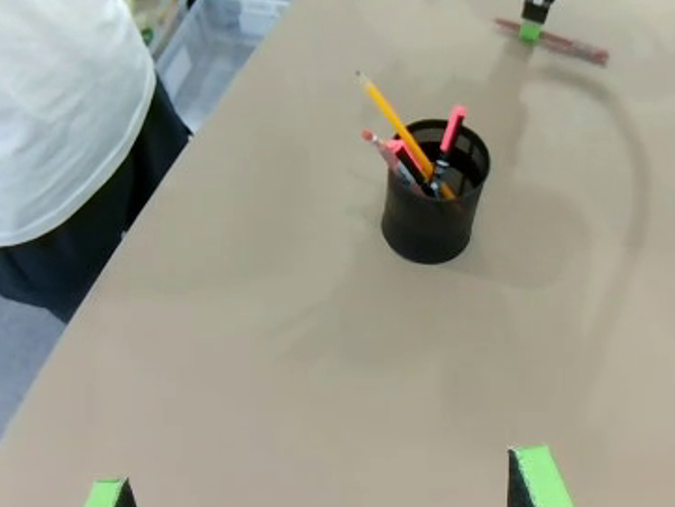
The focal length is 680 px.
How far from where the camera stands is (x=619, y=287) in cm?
58.4

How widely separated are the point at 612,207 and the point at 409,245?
217 mm

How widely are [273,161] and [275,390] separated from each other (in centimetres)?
23.3

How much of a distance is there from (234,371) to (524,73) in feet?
1.489

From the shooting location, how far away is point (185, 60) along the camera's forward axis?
1911 mm

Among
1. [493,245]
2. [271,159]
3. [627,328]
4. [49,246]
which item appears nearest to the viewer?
[627,328]

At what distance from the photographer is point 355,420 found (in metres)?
0.525

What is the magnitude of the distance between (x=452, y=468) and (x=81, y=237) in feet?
1.804

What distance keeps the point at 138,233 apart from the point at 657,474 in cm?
50.7

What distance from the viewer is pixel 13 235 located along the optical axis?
73.2cm

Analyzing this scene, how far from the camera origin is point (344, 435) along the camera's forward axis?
518 millimetres

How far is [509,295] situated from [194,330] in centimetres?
27.5

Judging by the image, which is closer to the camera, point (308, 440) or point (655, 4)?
point (308, 440)

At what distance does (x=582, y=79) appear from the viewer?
71.8cm

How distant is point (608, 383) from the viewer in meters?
0.539

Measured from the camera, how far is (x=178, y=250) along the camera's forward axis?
1.976ft

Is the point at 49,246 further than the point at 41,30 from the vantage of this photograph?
Yes

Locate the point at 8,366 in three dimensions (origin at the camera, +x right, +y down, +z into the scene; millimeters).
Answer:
(-826, 277, 1544)

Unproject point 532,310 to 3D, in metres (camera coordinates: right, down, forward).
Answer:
(0.171, 0.048, 0.573)

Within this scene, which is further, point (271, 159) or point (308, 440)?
point (271, 159)

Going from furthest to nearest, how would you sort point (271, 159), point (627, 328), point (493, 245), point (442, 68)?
point (442, 68) > point (271, 159) > point (493, 245) > point (627, 328)

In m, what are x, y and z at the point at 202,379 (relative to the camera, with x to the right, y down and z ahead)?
(-0.111, 0.103, 0.541)

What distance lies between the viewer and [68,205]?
2.462 ft
